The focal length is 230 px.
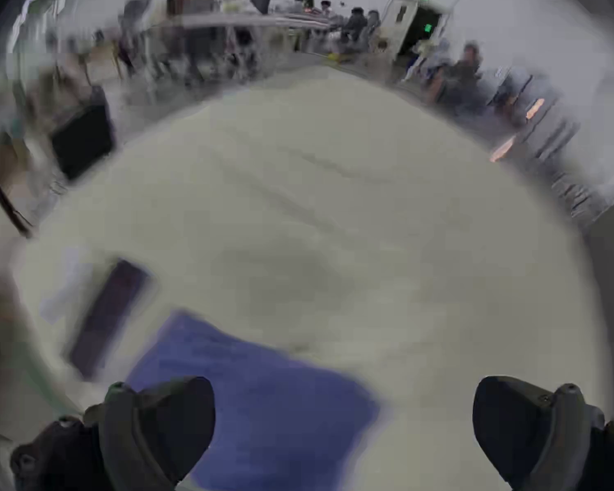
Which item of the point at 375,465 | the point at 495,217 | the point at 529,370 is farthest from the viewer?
the point at 495,217

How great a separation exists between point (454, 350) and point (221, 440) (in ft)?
1.185

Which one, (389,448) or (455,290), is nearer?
(389,448)

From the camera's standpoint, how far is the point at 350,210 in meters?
0.409

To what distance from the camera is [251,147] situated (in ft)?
1.521

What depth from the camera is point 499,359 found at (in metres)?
0.302

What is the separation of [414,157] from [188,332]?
660 millimetres

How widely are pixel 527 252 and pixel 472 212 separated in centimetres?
26.5

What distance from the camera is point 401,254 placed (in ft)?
1.246

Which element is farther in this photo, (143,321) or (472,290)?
(472,290)

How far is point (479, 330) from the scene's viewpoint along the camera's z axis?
327 millimetres

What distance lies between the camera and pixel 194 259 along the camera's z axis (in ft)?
1.005

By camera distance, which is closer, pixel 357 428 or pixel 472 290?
pixel 357 428

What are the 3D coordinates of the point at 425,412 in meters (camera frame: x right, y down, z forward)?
(0.161, 0.238, 0.243)

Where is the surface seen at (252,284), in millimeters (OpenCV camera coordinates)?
(-73, 51, 303)

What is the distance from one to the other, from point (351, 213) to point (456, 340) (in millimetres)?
288

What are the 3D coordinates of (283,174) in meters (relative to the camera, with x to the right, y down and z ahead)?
(-0.047, -0.133, 0.430)

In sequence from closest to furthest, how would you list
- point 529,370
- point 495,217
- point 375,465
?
point 375,465, point 529,370, point 495,217

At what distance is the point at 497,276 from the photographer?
16.12 inches

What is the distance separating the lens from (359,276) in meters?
0.341

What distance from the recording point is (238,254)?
323mm

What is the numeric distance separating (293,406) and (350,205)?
1.100 ft

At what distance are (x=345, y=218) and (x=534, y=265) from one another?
0.642m
